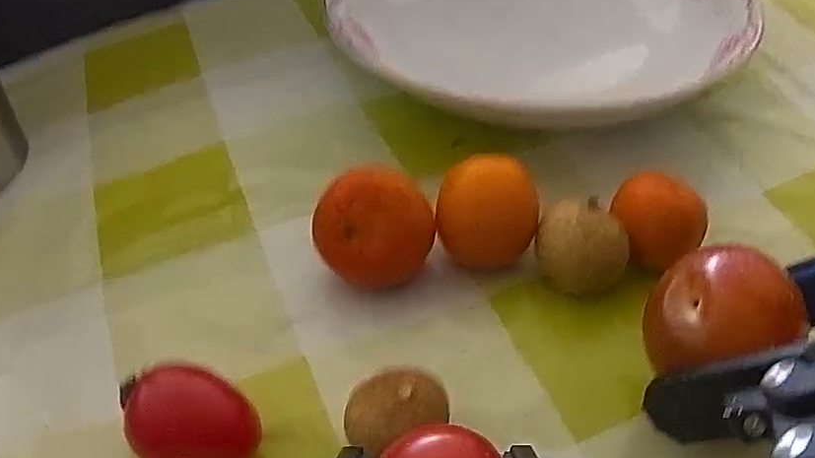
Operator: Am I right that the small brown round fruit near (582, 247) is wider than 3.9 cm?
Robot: nope
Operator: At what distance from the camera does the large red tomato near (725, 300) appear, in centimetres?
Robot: 16.1 cm
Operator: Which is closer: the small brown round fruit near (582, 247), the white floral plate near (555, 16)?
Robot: the small brown round fruit
